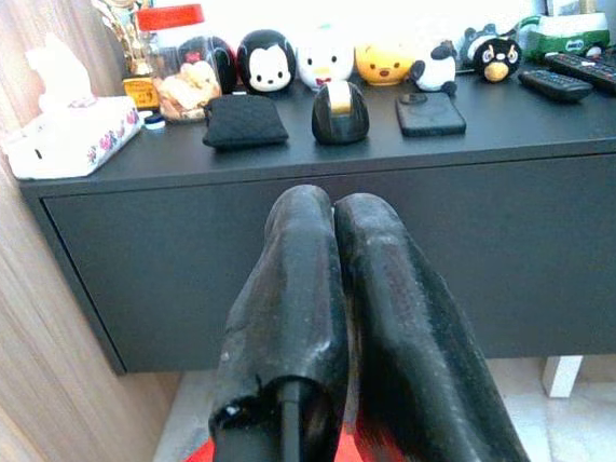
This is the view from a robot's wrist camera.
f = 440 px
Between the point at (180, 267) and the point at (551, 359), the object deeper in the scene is the point at (551, 359).
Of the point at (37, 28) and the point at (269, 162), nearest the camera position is the point at (269, 162).
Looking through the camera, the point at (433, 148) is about 51 cm away.
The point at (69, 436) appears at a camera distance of 60 cm.
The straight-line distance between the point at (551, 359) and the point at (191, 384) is 75 cm.
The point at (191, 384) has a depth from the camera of 97 cm.
